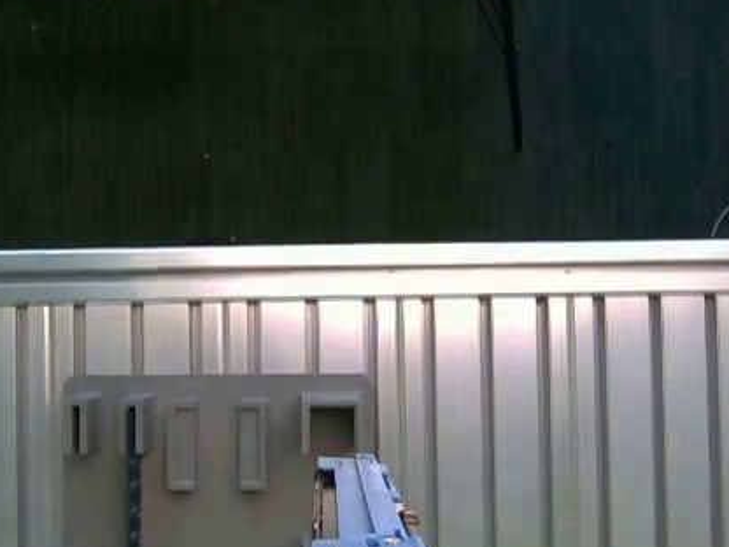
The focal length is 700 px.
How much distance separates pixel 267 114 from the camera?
1312 mm

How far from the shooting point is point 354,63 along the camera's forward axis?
4.385ft

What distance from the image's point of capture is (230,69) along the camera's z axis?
1316 millimetres

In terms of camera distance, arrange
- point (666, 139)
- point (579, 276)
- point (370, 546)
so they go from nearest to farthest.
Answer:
point (370, 546), point (579, 276), point (666, 139)

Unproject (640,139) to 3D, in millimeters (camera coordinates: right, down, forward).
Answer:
(527, -254, 1376)

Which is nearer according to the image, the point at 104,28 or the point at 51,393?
the point at 51,393

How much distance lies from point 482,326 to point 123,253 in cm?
25.0

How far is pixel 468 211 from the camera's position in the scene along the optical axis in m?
1.327

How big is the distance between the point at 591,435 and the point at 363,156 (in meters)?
0.917

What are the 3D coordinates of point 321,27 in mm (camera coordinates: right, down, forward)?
(-83, -461, 1339)

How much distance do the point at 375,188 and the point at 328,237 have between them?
0.128 meters

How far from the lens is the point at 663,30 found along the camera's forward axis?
1408 millimetres

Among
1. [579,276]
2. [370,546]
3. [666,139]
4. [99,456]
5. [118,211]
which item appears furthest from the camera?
[666,139]

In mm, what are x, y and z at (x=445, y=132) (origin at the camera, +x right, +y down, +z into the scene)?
(151, -263, 1338)

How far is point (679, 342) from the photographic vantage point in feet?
1.604

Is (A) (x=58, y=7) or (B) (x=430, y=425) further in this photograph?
(A) (x=58, y=7)

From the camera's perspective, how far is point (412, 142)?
4.364ft

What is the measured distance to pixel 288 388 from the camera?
45.7cm

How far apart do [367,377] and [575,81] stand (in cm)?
108.9

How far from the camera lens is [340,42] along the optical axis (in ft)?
4.393

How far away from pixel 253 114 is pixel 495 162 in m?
0.463

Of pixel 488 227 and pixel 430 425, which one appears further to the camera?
pixel 488 227

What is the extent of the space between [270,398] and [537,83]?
1.089 meters
